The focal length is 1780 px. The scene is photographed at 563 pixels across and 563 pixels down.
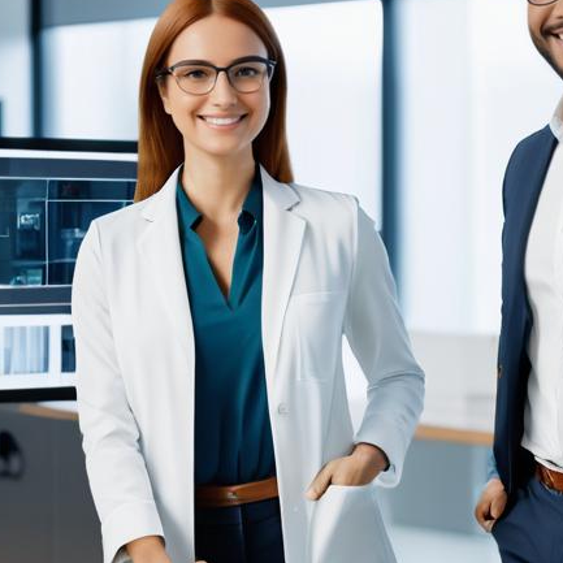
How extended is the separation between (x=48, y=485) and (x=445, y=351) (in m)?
2.41

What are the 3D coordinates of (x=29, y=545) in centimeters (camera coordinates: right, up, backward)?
(-84, -88, -601)

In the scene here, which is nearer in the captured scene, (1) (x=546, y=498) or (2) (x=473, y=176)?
(1) (x=546, y=498)

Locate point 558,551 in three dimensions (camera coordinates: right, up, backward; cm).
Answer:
(38, -37, -240)

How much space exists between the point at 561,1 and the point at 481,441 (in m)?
2.68

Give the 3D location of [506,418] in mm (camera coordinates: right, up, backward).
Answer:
(315, -192, -2481)

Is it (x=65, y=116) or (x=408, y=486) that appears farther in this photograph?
(x=65, y=116)

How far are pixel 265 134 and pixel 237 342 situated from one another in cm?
35

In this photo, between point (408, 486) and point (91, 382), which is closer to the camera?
point (91, 382)

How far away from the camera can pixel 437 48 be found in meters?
8.38

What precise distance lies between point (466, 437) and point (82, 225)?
1497 millimetres

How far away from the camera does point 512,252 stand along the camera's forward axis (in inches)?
99.6

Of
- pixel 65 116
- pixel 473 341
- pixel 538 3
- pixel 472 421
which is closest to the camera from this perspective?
pixel 538 3

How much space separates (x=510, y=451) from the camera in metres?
2.47

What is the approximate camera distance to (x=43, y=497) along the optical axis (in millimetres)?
5959

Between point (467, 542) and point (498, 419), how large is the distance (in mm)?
3758

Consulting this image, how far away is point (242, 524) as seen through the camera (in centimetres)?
249

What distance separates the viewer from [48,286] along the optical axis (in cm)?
393

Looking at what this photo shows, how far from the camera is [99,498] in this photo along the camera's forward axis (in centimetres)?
246

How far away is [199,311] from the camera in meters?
2.56

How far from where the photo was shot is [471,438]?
4.94 metres

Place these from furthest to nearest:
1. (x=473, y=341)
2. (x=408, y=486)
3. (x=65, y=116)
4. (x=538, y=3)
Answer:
(x=65, y=116)
(x=473, y=341)
(x=408, y=486)
(x=538, y=3)

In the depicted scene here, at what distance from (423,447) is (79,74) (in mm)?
4440
